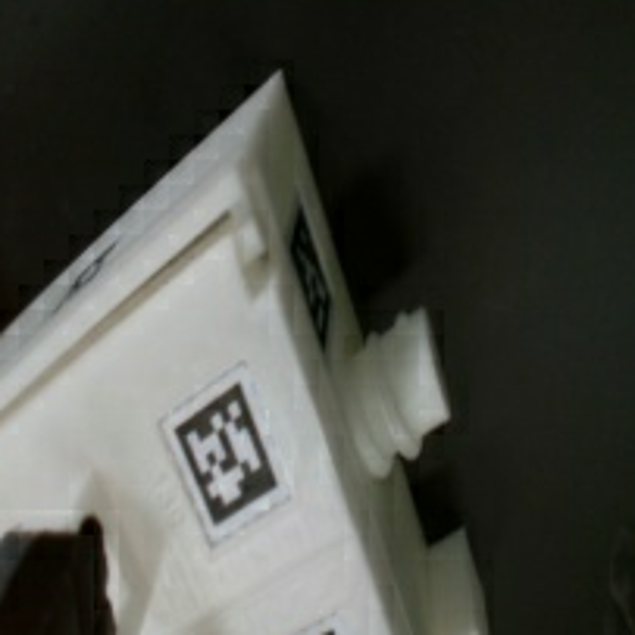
1. The spot at (x=139, y=101) is how far from the spot at (x=304, y=304)?
[A] 10 inches
[B] 7 inches
[C] 4 inches
[D] 3 inches
[D] 3 inches
2. Which is closer to the camera if you compare the spot at (x=311, y=214) and the spot at (x=583, y=498)?
[A] the spot at (x=311, y=214)
[B] the spot at (x=583, y=498)
[A] the spot at (x=311, y=214)
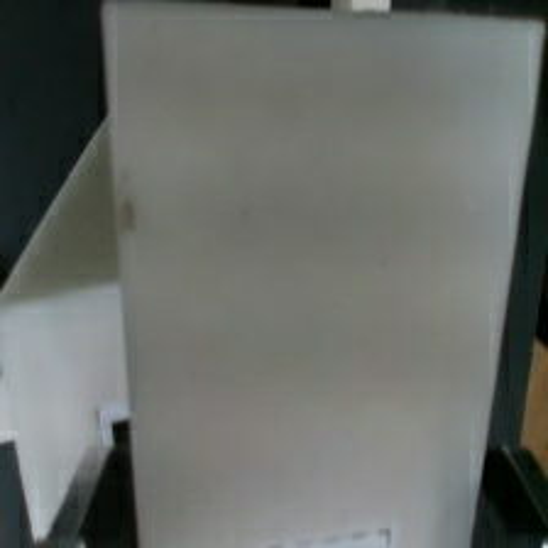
3. The spot at (x=81, y=248) is how far from the spot at (x=77, y=135)?
[A] 4 inches
[B] 2 inches
[A] 4 inches
4. Which is closer to the camera if you compare the spot at (x=11, y=47) and the spot at (x=72, y=431)?
[A] the spot at (x=11, y=47)
[B] the spot at (x=72, y=431)
[B] the spot at (x=72, y=431)
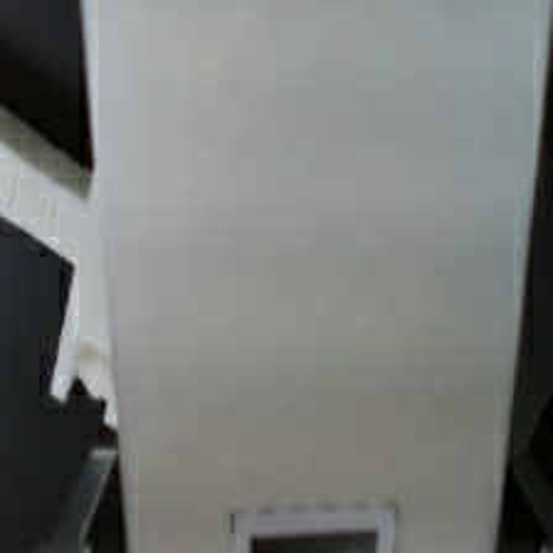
5. The spot at (x=539, y=225) is how far from the spot at (x=30, y=448)?
[A] 6 inches
[B] 14 inches
[C] 4 inches
[D] 9 inches
[B] 14 inches
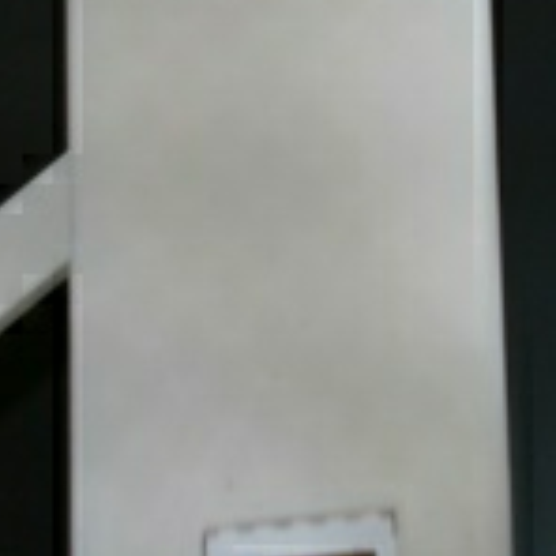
6. The spot at (x=527, y=456) is how far from the spot at (x=509, y=216)?
[A] 1 inch
[B] 2 inches
[B] 2 inches
